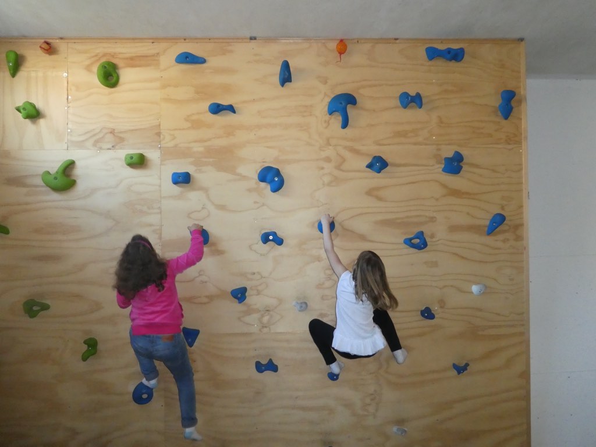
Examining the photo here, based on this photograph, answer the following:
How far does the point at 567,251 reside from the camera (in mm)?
2869

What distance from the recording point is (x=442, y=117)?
2.46 meters

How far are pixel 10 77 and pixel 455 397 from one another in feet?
10.6

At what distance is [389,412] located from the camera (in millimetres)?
2412

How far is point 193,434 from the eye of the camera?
2234 millimetres

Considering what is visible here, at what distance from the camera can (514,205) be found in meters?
2.48

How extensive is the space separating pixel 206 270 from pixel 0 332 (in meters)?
1.23

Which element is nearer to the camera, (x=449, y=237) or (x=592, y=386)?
(x=449, y=237)

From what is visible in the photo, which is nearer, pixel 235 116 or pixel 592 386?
pixel 235 116

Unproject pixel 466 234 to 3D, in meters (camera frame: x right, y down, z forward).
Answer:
(1.02, 0.07, 2.45)

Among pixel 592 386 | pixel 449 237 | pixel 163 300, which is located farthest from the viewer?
pixel 592 386

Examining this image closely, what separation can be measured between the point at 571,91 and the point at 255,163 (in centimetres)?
236

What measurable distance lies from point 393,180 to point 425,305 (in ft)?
2.52

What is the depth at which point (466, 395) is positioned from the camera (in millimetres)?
2443

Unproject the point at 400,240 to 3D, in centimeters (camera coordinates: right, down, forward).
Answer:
(61, 10, 242)

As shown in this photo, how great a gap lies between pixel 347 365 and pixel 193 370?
0.90 metres

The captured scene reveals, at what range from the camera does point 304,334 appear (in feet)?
7.81

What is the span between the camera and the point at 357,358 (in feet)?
7.63

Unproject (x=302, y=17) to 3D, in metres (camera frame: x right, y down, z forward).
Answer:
(0.02, -1.11, 2.18)

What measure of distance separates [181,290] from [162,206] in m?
0.49

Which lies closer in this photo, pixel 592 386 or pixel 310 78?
pixel 310 78

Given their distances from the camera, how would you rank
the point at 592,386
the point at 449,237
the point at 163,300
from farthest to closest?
the point at 592,386
the point at 449,237
the point at 163,300

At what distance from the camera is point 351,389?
2.40 meters
